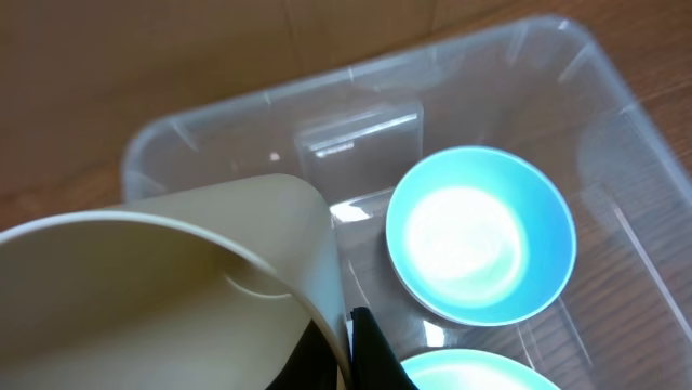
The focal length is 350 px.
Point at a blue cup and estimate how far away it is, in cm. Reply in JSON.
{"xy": [481, 236], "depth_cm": 25.8}
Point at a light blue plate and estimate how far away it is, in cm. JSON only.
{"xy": [446, 368], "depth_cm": 23.7}
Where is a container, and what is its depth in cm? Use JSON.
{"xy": [515, 88], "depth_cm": 24.4}
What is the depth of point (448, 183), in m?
0.27
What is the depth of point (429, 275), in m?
0.25
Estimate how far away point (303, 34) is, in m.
0.32
